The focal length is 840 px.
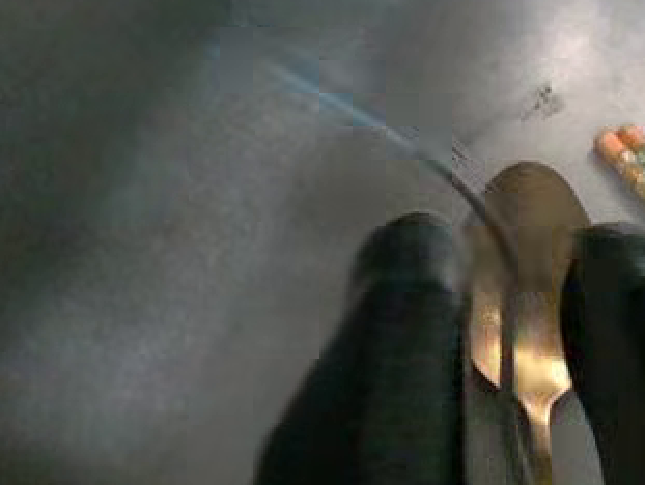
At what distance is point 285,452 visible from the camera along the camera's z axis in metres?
0.068

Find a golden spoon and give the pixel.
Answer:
[529, 212]

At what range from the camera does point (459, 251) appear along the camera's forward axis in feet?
0.314

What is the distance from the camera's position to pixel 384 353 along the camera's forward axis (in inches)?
2.81

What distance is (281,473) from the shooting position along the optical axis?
67mm

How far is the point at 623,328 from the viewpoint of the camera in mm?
74

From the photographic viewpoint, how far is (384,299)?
78 mm
